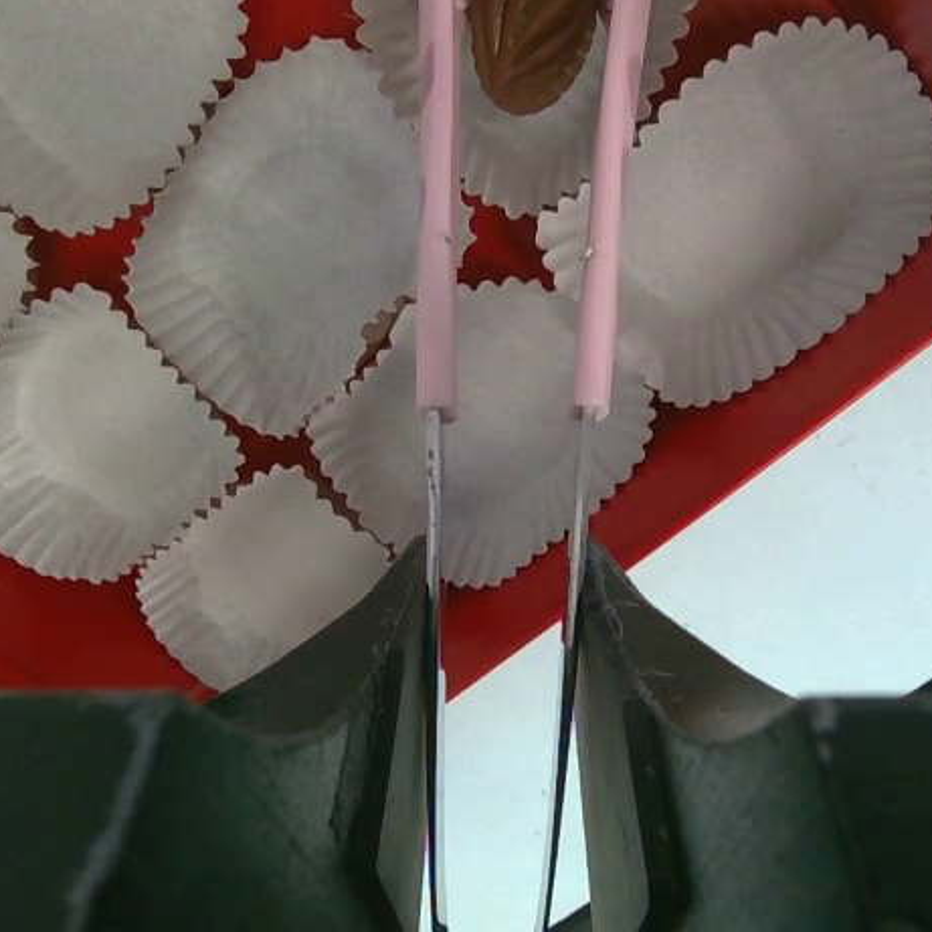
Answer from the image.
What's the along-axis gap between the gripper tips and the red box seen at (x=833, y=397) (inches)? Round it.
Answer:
1 inch.
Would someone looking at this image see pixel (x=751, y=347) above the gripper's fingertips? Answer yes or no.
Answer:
Yes.
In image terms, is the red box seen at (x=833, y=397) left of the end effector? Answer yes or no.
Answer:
No.
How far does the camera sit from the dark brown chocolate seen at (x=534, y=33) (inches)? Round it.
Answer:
6 inches.
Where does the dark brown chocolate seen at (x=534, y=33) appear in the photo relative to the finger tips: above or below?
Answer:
In the photo, the dark brown chocolate seen at (x=534, y=33) is above the finger tips.
